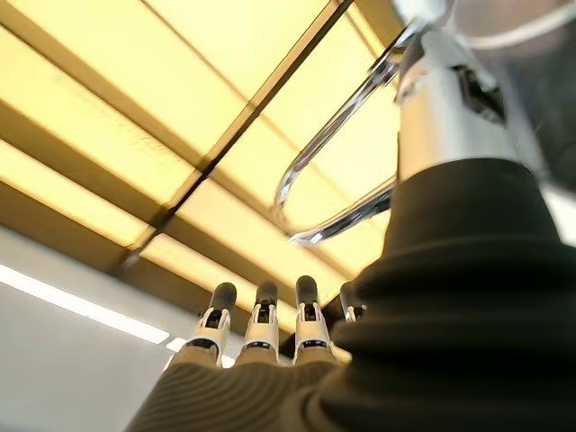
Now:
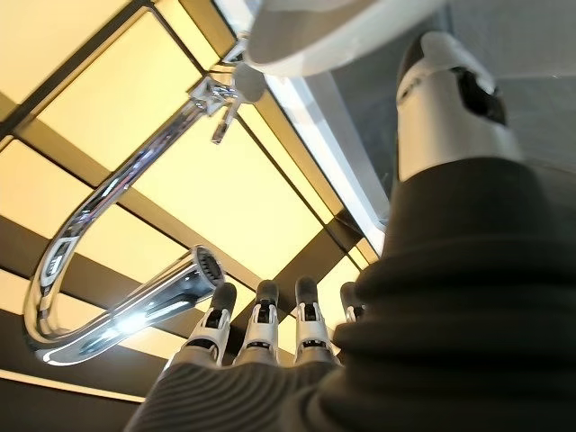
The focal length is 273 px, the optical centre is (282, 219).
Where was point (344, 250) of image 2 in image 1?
hidden
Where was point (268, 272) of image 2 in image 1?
hidden
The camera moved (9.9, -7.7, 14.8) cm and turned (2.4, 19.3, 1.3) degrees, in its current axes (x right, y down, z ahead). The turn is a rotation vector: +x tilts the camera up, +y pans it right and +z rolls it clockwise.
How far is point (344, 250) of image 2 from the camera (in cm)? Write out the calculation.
Same point in image 1: hidden, so can't triangulate
Depth ~ 64.3 cm
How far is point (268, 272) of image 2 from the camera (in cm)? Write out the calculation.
Same point in image 1: hidden, so can't triangulate
Depth ~ 67.0 cm
